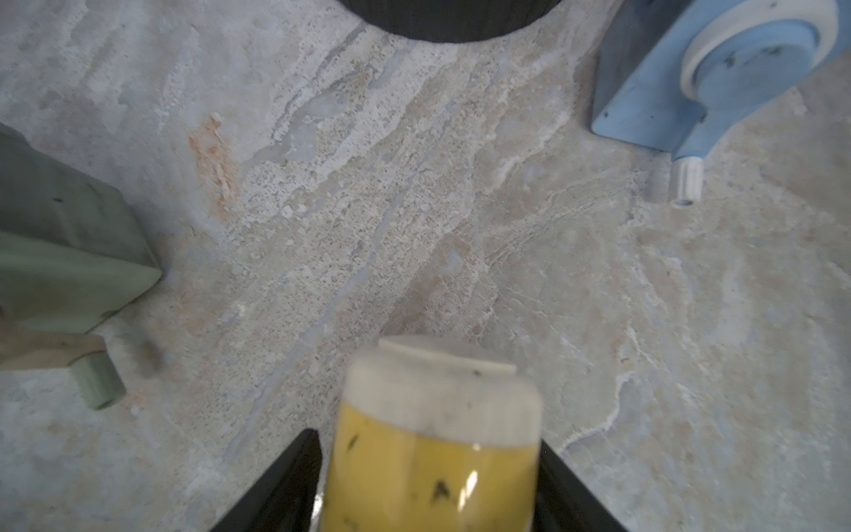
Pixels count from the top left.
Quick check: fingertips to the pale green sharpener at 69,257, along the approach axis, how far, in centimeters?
3.1 cm.

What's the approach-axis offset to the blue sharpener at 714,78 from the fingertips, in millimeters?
55 mm.

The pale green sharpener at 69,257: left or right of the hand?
Left.

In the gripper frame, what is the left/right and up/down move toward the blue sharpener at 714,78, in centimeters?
Right by 10.0 cm and up by 9.7 cm.

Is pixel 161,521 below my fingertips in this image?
Yes.

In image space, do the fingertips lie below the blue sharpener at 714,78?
Yes.

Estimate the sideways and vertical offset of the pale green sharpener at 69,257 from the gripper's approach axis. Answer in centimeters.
Left by 12.0 cm and up by 4.6 cm.

